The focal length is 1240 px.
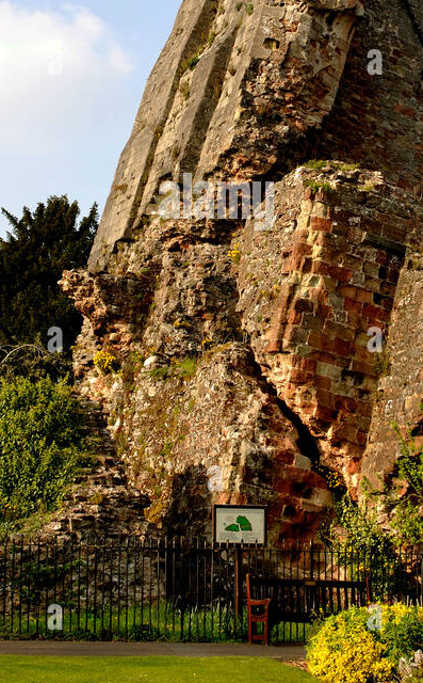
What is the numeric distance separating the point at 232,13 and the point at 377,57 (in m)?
3.72

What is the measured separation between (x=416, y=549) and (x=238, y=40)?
13795 millimetres

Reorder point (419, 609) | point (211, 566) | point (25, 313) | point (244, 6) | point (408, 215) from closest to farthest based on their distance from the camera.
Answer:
1. point (419, 609)
2. point (211, 566)
3. point (408, 215)
4. point (244, 6)
5. point (25, 313)

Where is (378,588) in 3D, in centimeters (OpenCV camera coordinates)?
(261, 383, 1968)

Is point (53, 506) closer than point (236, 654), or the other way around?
point (236, 654)

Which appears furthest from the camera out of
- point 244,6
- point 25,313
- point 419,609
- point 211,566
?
point 25,313

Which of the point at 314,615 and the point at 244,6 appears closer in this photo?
the point at 314,615

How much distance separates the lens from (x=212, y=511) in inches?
847

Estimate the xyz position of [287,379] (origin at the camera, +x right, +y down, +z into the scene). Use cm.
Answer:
(137, 67, 2254)

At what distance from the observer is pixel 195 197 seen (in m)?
27.0

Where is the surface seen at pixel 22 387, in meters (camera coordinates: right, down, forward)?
(-3.76, 0.91, 24.93)

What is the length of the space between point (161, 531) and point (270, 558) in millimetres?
2070

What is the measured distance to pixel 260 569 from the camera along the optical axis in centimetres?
2073

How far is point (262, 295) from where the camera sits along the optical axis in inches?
926

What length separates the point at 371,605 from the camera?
1780 cm

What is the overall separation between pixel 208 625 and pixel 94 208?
93.8ft

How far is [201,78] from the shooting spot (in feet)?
96.3

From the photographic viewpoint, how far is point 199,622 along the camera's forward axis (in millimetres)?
19440

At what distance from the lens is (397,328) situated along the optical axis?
2264cm

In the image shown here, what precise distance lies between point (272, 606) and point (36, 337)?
67.7ft

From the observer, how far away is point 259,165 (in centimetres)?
2620

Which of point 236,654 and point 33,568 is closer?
point 236,654

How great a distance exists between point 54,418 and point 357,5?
449 inches
